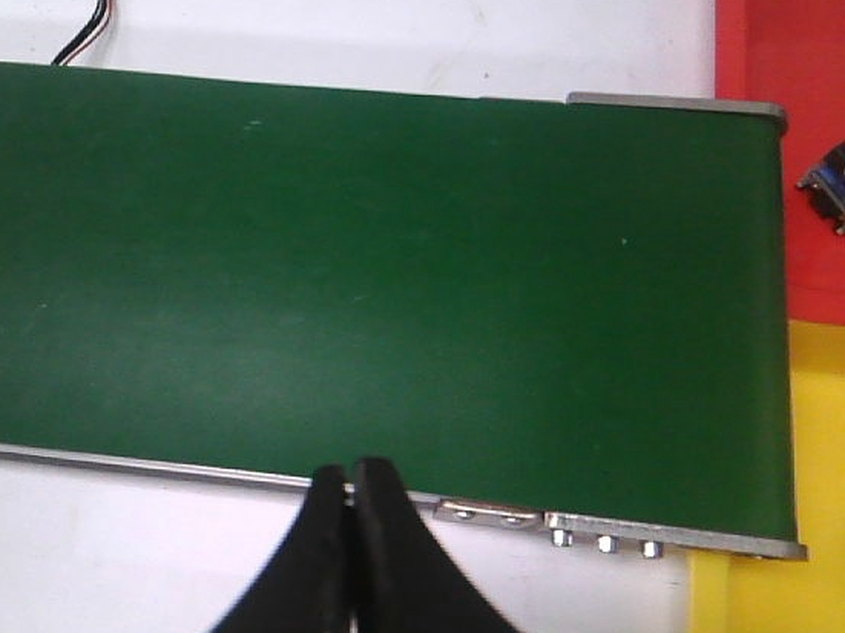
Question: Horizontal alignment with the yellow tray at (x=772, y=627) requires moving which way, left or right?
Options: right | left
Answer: right

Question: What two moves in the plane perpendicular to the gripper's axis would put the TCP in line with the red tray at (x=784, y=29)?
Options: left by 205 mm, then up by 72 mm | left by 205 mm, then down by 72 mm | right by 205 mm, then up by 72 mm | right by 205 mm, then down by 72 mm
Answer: right by 205 mm, then up by 72 mm

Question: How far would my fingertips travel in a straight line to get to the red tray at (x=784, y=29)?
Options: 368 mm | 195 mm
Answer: 368 mm

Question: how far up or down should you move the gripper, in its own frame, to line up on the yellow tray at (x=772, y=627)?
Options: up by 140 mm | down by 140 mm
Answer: down by 140 mm

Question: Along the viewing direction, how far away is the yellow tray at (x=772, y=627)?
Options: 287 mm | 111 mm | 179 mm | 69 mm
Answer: 287 mm

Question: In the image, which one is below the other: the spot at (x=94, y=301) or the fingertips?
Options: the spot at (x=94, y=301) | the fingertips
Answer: the fingertips

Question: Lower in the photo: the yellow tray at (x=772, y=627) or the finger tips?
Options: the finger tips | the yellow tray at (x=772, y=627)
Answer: the yellow tray at (x=772, y=627)

